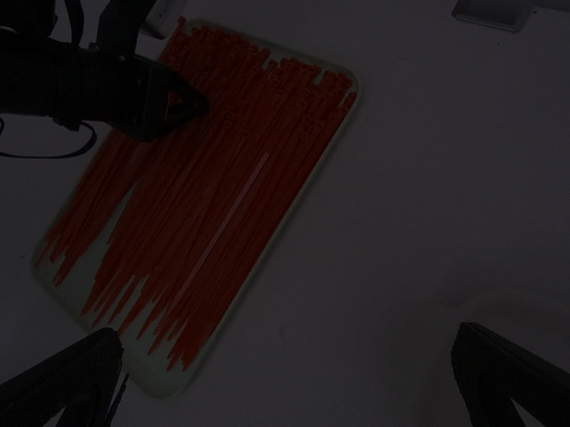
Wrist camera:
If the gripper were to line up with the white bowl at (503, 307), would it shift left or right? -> right
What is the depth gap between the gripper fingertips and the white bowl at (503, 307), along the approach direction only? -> 4.7 inches
